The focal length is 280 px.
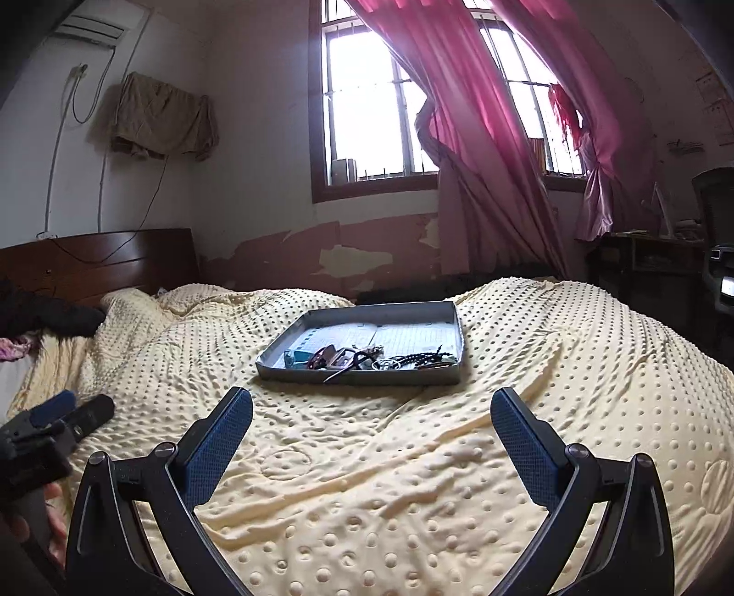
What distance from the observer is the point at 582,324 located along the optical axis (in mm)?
399

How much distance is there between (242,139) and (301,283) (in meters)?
0.99

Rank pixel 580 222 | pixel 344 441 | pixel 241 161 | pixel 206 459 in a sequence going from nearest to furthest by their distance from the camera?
pixel 206 459
pixel 344 441
pixel 580 222
pixel 241 161

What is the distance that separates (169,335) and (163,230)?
113.7cm

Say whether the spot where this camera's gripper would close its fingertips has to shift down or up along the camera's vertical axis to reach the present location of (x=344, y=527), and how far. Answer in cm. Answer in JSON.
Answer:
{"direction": "down", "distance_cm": 12.4}

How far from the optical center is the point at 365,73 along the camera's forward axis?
1240 mm

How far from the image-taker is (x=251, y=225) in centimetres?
148.3

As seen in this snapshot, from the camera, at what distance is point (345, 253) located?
1410 millimetres

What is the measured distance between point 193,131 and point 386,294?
161.0cm

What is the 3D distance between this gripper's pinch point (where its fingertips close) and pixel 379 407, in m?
0.25

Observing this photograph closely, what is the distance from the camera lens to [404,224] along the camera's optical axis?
1.32 meters

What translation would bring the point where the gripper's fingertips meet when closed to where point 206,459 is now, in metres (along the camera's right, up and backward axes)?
(-0.053, -0.011, 0.059)

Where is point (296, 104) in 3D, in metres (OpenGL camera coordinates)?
(-0.413, 1.180, -1.272)

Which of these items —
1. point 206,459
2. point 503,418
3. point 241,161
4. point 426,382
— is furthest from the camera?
point 241,161

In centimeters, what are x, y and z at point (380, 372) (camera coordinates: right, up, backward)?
(1.8, -9.0, -39.7)

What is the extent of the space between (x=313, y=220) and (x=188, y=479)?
146.1cm

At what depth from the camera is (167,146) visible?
3.699ft

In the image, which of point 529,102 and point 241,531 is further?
point 529,102

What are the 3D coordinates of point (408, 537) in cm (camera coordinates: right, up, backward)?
(2.8, -16.2, -15.1)

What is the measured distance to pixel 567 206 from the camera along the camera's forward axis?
109.0cm

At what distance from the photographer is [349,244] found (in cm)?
139.4

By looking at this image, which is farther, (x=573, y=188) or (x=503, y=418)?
(x=573, y=188)

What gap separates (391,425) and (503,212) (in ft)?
3.81

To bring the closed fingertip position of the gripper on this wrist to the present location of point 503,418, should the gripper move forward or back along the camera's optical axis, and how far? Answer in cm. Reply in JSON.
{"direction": "back", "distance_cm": 3.3}

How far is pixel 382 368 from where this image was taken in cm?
45.5

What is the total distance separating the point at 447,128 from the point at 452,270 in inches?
29.31
